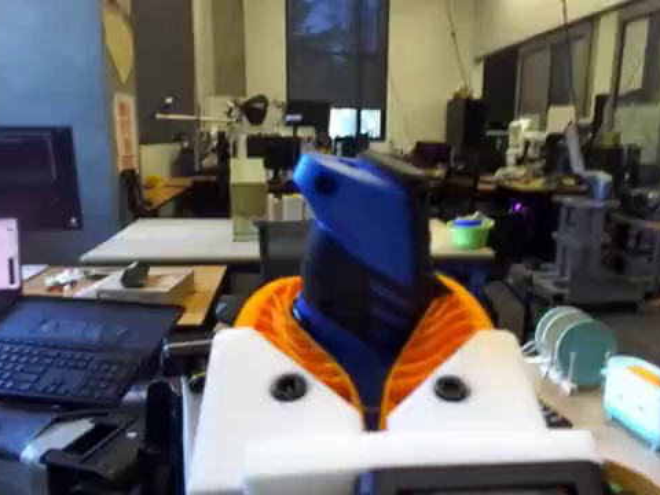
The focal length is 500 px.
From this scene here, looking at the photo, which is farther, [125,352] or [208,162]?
[208,162]

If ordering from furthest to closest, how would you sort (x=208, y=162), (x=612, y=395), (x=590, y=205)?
(x=208, y=162), (x=590, y=205), (x=612, y=395)

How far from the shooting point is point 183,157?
4.645m

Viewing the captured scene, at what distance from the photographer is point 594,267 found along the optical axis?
3314 millimetres

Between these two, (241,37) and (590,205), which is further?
(241,37)

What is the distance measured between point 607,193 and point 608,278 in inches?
24.44

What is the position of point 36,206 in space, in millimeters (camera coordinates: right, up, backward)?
(-872, 122, -1564)

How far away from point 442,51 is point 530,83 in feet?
3.769

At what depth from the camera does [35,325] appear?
3.259 ft

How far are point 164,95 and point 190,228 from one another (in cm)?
235.8

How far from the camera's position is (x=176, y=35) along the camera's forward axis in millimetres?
4375

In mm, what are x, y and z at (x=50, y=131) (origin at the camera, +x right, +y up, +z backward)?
(-826, 346, -1548)

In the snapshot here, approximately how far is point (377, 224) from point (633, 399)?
65.4 cm

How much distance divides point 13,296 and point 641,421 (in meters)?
1.476

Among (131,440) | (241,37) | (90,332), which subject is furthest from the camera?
(241,37)

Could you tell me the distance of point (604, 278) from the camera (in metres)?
3.419

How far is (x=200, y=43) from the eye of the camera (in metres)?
4.917

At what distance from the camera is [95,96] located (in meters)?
2.240

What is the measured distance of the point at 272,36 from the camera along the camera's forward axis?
5.913 m

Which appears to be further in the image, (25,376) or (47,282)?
(47,282)

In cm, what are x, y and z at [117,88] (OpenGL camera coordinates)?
(-98.5, 74.2, -240.9)

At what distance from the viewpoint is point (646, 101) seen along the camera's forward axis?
456.4cm

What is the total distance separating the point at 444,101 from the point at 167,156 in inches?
140.75
